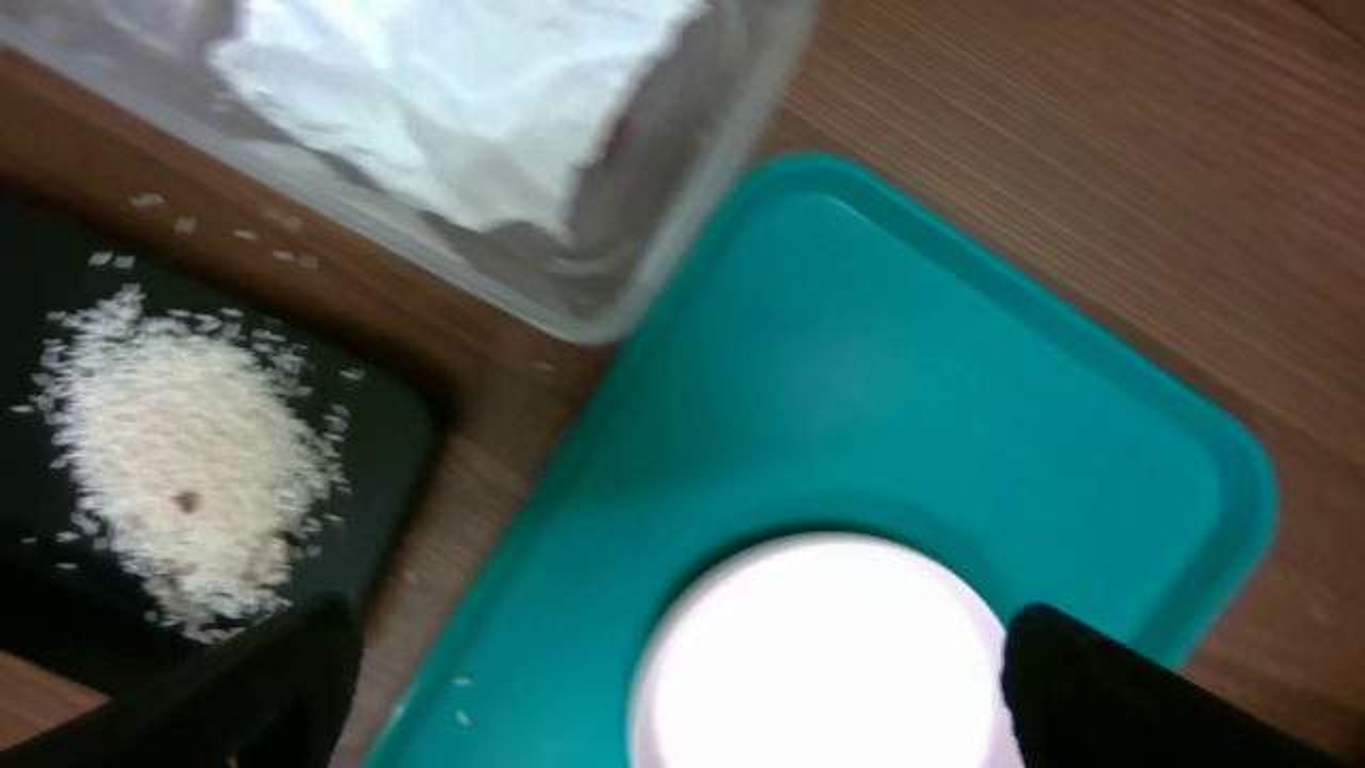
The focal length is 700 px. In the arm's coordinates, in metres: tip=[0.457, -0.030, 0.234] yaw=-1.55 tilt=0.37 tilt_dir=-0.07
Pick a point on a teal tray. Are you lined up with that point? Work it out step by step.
Teal tray: at (860, 385)
Spot straight below the gripper: (667, 414)
Error right in the picture ≈ 0.091 m
Error up in the picture ≈ 0.015 m
Picture right, in the arm's axes = (cos(yaw), sin(yaw)) = (cos(-1.55), sin(-1.55)) = (0.021, -1.000)
Picture up, in the arm's axes = (-sin(yaw), cos(yaw)) = (1.000, 0.021)
Move = error right × picture right + error up × picture up = 0.091 × (0.021, -1.000) + 0.015 × (1.000, 0.021) = (0.017, -0.091) m
Target = tip + move = (0.457, -0.030) + (0.017, -0.091) = (0.474, -0.121) m
Length of the move = √(0.017² + (-0.091)²) = 0.093 m
Lined up (within 0.02 m)? 0.093 ≥ 0.02, so no
